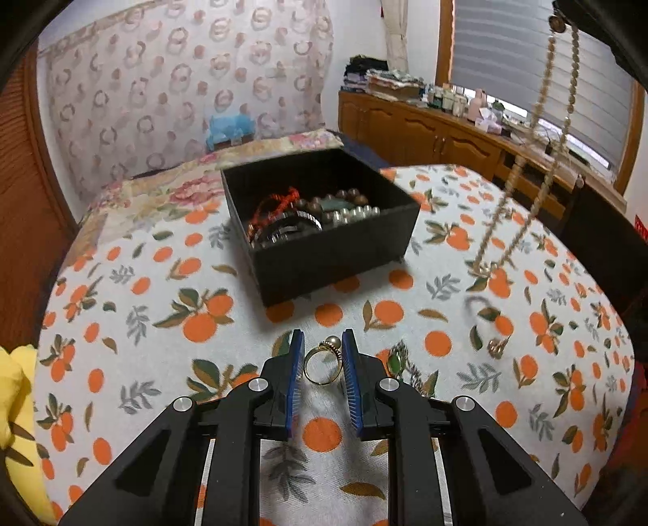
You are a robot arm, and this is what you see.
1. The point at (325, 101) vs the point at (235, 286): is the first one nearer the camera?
No.
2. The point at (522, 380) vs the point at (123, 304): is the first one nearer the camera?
Yes.
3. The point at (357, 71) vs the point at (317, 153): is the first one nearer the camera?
No.
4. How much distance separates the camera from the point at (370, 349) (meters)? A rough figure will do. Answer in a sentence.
In camera coordinates, the point at (370, 349) has a depth of 0.15 metres.
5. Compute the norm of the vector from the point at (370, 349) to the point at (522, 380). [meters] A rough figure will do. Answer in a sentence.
The direct distance between the point at (370, 349) and the point at (522, 380) works out to 0.13 metres.
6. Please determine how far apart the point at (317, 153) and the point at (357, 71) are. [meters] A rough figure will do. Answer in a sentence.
The point at (317, 153) and the point at (357, 71) sit about 2.05 metres from each other.
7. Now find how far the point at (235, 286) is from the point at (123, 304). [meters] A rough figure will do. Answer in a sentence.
Taking depth into account, the point at (123, 304) and the point at (235, 286) are 0.11 metres apart.
